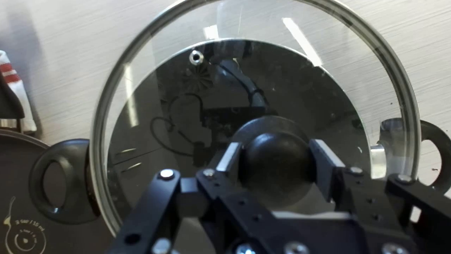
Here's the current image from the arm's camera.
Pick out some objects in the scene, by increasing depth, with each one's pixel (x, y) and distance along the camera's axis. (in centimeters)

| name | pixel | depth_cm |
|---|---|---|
| black cooking pot | [213, 95] | 20.2 |
| white red striped cloth | [10, 75] | 32.8 |
| black frying pan | [24, 229] | 35.5 |

